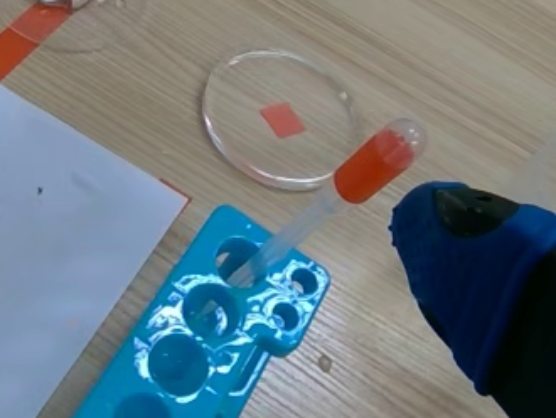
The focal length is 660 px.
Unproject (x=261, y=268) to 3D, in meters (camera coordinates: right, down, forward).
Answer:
(-0.006, 0.020, 0.229)

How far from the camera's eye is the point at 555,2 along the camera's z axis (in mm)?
515

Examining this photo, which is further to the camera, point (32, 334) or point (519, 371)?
point (32, 334)

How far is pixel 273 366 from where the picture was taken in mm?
298

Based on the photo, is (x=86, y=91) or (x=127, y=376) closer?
(x=127, y=376)

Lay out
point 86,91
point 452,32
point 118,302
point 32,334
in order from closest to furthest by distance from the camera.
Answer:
point 32,334
point 118,302
point 86,91
point 452,32

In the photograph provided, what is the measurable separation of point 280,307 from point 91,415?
0.074 meters

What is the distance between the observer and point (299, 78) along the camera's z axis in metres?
0.387

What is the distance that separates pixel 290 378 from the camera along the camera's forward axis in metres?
0.298

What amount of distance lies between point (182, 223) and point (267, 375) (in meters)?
0.080

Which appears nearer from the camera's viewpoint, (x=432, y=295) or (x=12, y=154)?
(x=432, y=295)

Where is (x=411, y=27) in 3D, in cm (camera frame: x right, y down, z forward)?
(8.7, -12.0, 44.5)

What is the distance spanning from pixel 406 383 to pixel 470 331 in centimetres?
22.7

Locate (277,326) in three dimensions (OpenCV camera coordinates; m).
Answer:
(-0.001, 0.040, 0.230)

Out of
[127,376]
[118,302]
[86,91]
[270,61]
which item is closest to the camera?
[127,376]

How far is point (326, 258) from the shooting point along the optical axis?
335 mm

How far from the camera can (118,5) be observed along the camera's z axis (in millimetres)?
366

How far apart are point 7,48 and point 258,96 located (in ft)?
0.452

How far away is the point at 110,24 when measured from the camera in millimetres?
357

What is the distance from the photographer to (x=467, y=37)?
0.459 m

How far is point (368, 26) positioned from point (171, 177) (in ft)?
0.603

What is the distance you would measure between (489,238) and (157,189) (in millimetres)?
238

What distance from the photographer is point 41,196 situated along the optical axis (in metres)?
0.295
